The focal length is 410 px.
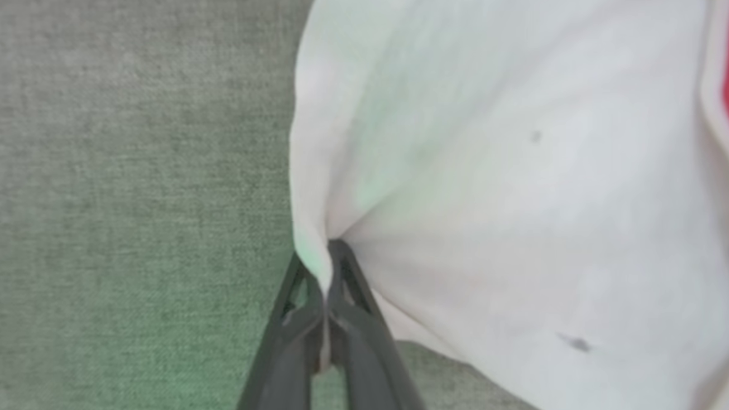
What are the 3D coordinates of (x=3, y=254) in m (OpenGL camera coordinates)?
(-0.085, -0.012, -0.087)

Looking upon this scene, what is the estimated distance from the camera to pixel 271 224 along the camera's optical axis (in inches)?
3.51

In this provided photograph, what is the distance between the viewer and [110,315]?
8.9 centimetres

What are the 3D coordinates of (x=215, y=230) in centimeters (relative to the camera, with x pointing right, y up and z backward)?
(-3.3, -0.6, -8.8)

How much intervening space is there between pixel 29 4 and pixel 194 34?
0.134ft

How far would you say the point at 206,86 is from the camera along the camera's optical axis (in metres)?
0.086

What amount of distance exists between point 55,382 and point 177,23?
9.0 centimetres

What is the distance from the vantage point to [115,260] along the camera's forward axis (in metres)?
0.088

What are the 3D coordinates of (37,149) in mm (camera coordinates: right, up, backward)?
(-75, 13, -85)

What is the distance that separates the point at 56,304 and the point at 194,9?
0.248 ft

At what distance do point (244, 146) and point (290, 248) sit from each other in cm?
2.5

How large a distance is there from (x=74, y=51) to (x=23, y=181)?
0.033 meters

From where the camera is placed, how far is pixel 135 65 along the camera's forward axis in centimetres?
8.5

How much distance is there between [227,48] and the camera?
8.5 centimetres

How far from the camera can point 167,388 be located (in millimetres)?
92

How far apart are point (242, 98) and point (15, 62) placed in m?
0.055

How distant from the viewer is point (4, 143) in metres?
0.085

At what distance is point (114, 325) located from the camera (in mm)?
89
